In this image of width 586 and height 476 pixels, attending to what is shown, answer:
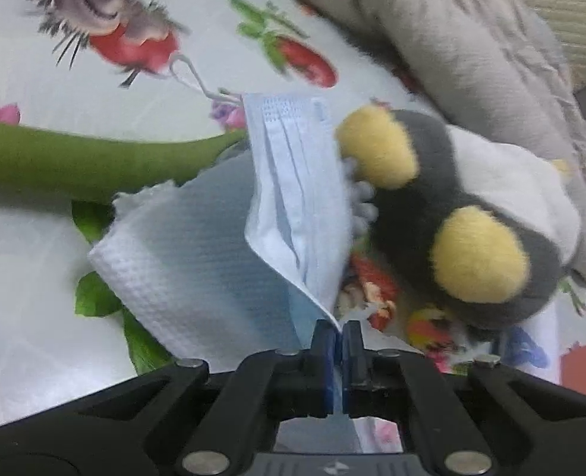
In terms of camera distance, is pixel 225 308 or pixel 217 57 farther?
pixel 217 57

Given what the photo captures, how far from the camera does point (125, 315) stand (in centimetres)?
19.0

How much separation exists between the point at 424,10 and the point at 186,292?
1.437 ft

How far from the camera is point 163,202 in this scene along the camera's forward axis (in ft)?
0.624

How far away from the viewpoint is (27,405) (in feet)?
0.470

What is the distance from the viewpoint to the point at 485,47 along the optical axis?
50.4 centimetres

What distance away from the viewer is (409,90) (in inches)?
20.26

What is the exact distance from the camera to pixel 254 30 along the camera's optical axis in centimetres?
36.4

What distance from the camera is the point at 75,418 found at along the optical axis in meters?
0.068

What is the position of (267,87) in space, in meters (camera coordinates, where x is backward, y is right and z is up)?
(-0.332, -0.021, 0.116)

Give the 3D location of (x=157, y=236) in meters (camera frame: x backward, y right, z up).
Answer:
(-0.187, -0.059, 0.000)

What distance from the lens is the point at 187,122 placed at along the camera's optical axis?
26.5 centimetres

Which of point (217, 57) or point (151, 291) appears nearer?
point (151, 291)

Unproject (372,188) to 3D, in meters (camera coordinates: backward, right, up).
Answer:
(-0.272, 0.049, 0.031)

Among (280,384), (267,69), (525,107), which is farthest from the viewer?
(525,107)

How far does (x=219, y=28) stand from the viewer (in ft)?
1.090

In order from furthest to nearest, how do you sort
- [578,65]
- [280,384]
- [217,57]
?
[578,65] → [217,57] → [280,384]

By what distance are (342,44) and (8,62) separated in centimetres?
36.8

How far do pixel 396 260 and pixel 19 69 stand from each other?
27.2 cm

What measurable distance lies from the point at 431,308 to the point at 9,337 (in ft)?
0.858

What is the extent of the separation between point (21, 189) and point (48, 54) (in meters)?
0.102

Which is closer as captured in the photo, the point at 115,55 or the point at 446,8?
the point at 115,55

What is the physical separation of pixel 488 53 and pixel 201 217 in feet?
1.584
